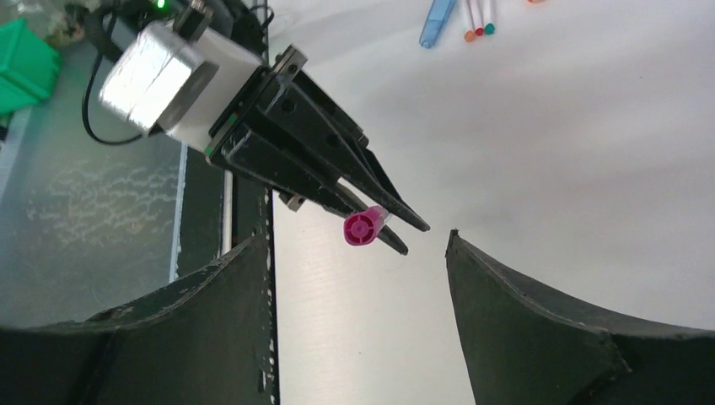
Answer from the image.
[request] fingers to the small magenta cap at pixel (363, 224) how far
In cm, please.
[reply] About 2.0 cm
